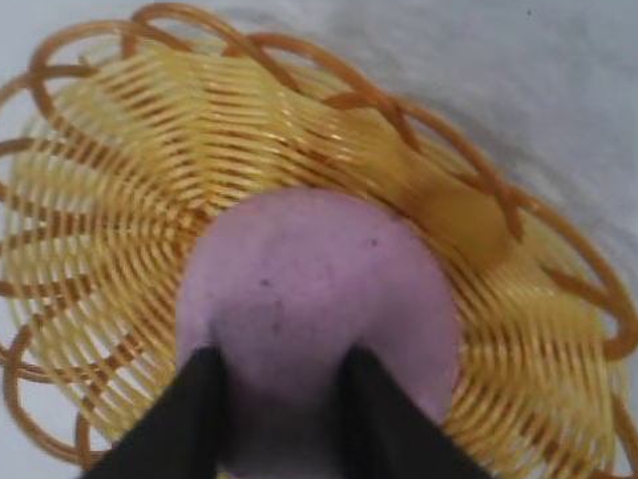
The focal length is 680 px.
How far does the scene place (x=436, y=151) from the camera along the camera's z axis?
162 mm

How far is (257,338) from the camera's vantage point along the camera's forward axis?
0.116m

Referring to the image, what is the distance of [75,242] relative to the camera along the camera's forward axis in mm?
186

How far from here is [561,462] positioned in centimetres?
15.8

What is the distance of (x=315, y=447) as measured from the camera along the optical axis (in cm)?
11.8

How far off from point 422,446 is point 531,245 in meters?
0.078

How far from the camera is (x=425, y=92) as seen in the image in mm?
176

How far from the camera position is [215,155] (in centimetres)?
17.1

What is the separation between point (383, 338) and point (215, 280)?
1.25 inches

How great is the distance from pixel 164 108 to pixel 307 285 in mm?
74

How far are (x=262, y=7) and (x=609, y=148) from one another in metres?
0.095

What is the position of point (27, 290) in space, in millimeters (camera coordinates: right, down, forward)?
(-80, 14, 184)

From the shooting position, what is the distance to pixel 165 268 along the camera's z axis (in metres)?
0.187

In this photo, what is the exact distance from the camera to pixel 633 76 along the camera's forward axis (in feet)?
0.554

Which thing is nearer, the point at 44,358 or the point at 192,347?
the point at 192,347

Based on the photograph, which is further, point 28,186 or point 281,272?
point 28,186

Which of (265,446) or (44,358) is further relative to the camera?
(44,358)

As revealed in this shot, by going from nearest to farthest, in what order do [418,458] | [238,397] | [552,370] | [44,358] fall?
[418,458] < [238,397] < [552,370] < [44,358]

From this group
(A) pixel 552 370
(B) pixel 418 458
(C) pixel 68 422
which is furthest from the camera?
(C) pixel 68 422

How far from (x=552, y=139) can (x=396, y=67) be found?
0.143 ft

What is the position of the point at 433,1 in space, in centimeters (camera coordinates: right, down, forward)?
(2.9, -6.1, 17.4)

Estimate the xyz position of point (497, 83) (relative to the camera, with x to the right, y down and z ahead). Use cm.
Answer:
(4.6, -4.0, 17.6)
